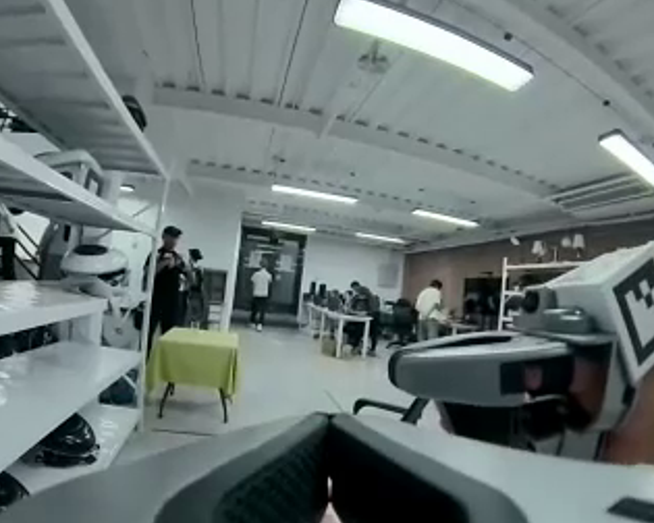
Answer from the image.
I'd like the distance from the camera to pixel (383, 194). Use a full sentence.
The camera sees pixel (383, 194) at a depth of 4971 mm.
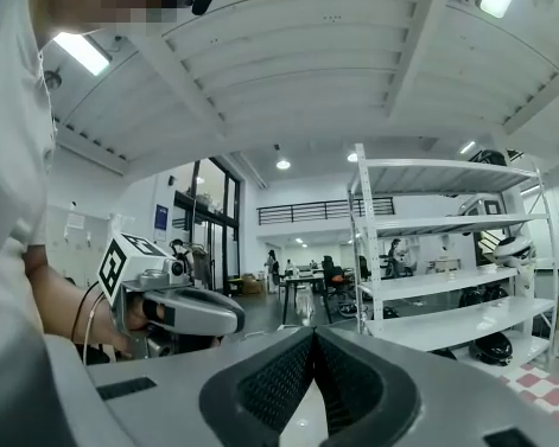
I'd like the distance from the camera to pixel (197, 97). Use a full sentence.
The camera sees pixel (197, 97) at a depth of 1579 mm.
